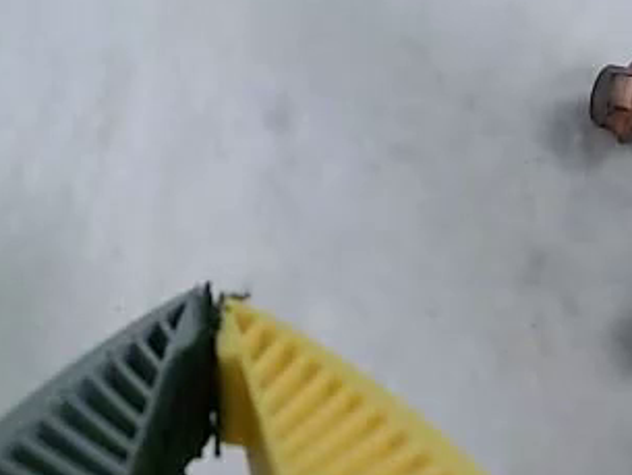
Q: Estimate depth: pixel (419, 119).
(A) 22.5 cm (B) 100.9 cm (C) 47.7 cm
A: A
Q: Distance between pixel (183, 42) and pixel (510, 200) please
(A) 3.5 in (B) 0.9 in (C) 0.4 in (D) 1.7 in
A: A
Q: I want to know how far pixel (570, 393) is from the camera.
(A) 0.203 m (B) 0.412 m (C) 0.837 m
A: A
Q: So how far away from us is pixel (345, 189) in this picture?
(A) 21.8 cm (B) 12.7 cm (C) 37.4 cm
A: A
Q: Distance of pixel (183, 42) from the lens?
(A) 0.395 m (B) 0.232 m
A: B
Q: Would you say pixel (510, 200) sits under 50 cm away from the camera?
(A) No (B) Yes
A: B
